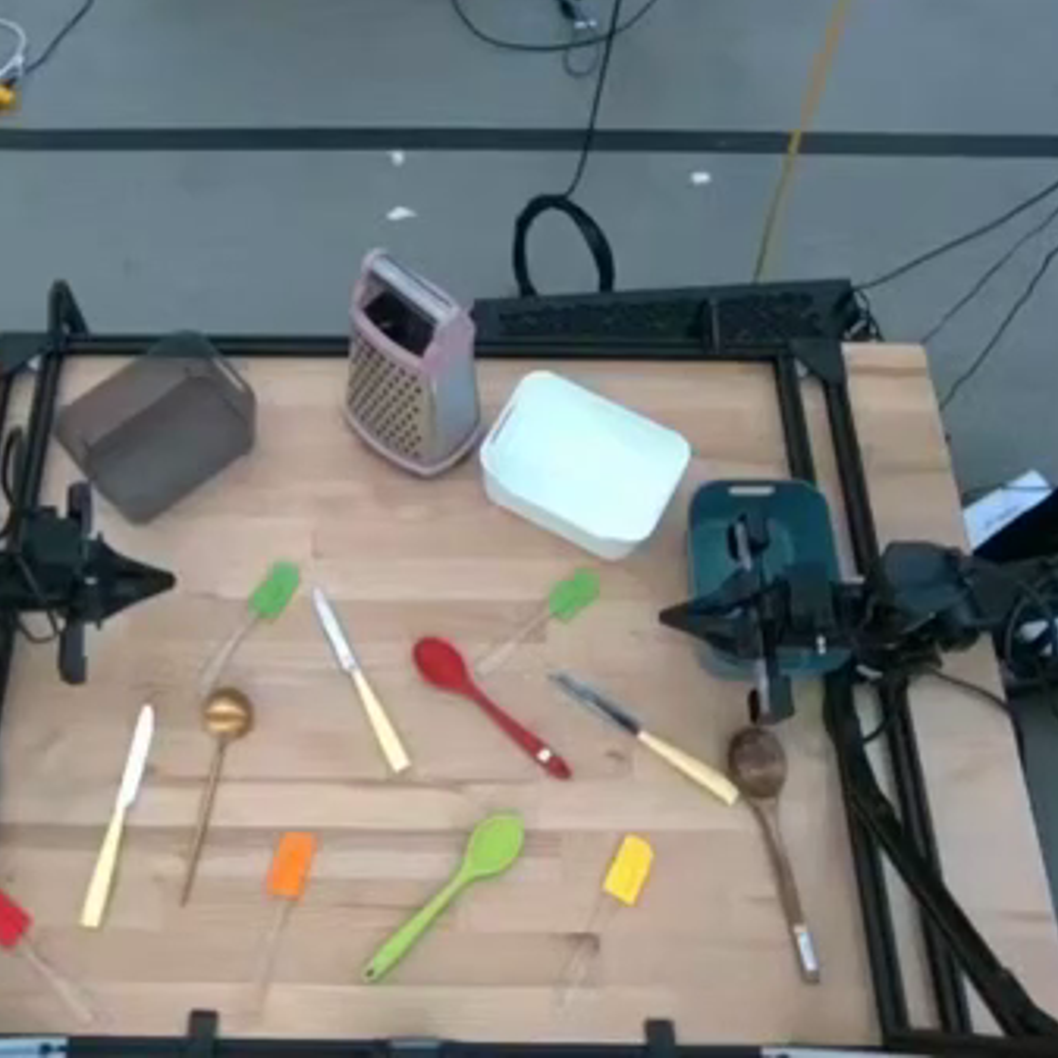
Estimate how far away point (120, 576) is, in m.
0.918
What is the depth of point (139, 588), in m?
0.901
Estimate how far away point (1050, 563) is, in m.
0.875
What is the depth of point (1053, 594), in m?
0.863
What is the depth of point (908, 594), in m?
0.765
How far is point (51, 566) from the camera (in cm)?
82.3
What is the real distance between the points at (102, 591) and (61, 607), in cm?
4.1
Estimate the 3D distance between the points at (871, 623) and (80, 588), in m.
0.677
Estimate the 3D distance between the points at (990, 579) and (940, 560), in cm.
12.9
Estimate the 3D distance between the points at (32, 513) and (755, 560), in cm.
62.5
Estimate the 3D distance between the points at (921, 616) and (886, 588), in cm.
3.4
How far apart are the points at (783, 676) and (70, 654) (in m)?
0.587
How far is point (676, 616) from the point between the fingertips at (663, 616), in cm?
1.1
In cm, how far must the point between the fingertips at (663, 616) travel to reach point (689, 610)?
2.2
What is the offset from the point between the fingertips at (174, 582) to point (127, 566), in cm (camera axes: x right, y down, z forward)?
-3.9, -1.6, -1.7
